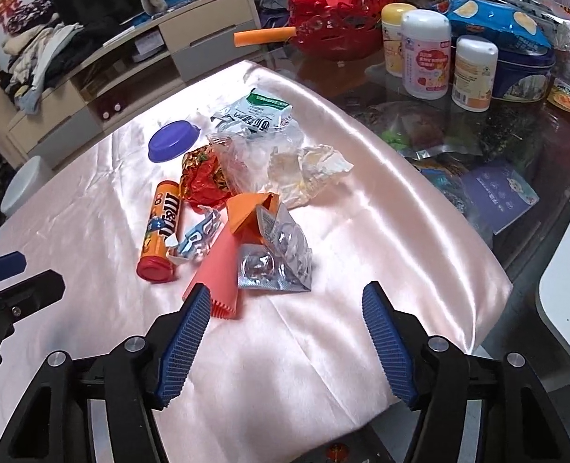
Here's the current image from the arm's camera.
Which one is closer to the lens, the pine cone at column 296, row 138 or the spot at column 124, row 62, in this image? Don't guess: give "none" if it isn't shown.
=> none
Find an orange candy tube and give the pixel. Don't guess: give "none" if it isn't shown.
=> column 160, row 228
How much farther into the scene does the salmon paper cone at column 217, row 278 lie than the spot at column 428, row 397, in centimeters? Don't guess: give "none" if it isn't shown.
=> around 12.7 centimetres
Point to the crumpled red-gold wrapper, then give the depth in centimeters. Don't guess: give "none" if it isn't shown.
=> column 205, row 178, 23.9 centimetres
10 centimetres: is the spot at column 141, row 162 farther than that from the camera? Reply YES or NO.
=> YES
